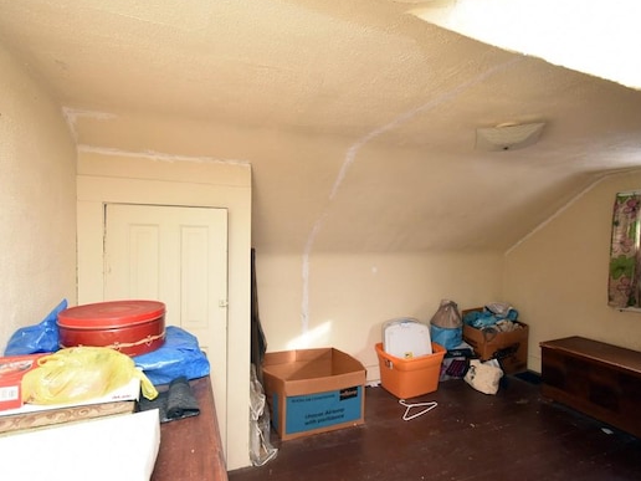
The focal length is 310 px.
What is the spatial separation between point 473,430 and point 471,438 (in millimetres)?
110

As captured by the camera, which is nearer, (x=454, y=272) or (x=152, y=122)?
(x=152, y=122)

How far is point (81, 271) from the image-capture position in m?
1.55

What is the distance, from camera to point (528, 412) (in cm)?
249

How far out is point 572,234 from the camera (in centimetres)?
294

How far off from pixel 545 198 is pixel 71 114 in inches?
137

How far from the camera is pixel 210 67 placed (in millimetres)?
1085

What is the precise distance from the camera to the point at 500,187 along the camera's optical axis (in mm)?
2518

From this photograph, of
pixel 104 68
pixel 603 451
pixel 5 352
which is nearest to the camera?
pixel 5 352

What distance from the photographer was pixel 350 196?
89.5 inches

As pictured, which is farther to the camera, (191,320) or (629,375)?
(629,375)

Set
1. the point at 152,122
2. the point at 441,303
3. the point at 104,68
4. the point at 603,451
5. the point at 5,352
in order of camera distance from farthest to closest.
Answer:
the point at 441,303 > the point at 603,451 > the point at 152,122 > the point at 104,68 > the point at 5,352

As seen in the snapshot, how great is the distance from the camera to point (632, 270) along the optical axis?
2.44 m

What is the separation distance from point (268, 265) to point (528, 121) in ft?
6.69

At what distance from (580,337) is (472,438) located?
157 cm

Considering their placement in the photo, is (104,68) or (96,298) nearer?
(104,68)

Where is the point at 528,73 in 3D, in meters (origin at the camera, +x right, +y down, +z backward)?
(0.75, -0.60, -1.12)

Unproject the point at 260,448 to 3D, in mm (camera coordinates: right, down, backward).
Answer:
(-384, 1329, -1973)

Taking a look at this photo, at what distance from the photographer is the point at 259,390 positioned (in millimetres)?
2082

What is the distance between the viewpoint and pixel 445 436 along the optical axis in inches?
85.4

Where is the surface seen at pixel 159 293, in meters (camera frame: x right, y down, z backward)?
(-0.85, 0.28, -1.67)

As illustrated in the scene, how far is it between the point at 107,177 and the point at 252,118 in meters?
0.80

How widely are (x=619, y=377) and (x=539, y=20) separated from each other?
273cm
